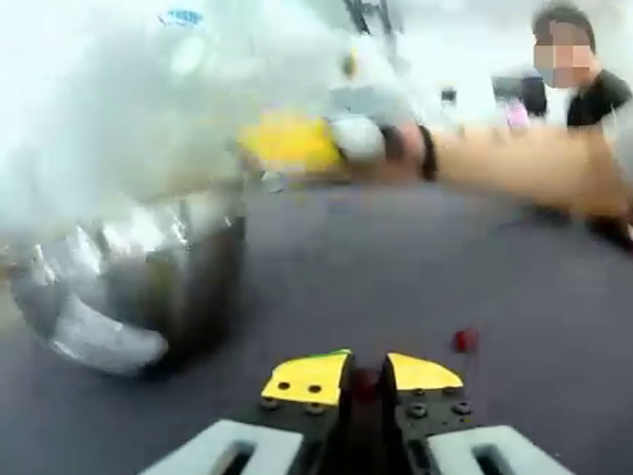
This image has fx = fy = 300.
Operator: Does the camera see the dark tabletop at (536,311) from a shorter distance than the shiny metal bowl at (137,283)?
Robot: no
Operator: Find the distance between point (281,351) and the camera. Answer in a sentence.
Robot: Along the camera's viewing axis, point (281,351) is 0.186 metres out.
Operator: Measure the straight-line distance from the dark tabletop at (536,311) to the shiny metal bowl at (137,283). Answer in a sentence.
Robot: A string stretched from the dark tabletop at (536,311) to the shiny metal bowl at (137,283) would measure 0.234 metres.
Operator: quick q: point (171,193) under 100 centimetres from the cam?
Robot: yes
